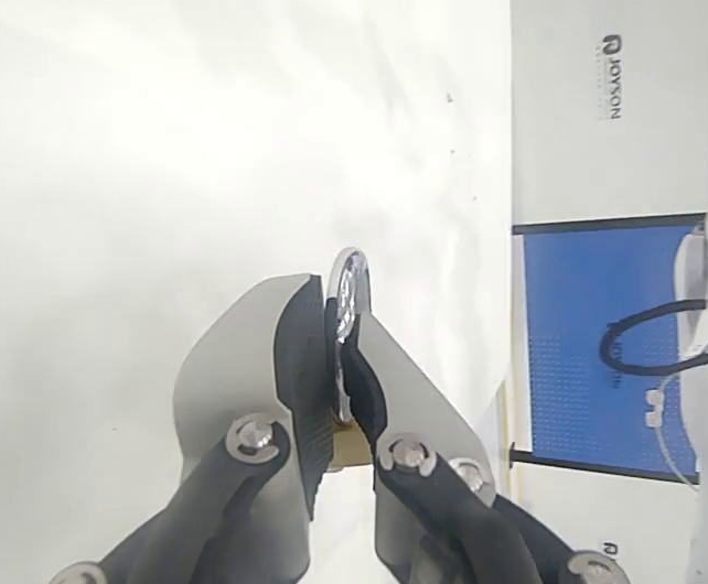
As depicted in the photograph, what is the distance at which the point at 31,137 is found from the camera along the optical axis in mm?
127

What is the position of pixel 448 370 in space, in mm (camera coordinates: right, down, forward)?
(77, 64, 426)

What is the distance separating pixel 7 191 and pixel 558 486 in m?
3.83

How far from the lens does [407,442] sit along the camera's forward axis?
103mm

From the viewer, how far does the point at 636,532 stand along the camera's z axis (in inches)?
125.39

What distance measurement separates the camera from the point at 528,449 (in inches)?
136.34

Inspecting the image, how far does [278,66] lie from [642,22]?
3.11 meters

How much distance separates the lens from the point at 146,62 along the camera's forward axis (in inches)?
6.22

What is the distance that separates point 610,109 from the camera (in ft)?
9.22

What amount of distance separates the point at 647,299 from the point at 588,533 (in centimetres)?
163.6

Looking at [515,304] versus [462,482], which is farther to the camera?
[515,304]

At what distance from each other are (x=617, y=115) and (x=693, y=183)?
20.74 inches

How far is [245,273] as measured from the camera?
0.648ft

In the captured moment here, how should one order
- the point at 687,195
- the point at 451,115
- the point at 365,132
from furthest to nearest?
1. the point at 687,195
2. the point at 451,115
3. the point at 365,132

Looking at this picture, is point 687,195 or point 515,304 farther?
point 515,304

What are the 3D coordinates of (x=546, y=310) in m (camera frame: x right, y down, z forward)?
(1.172, 0.111, 3.200)

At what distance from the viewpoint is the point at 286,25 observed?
0.22 m

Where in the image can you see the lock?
[343, 407]

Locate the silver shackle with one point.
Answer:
(347, 281)
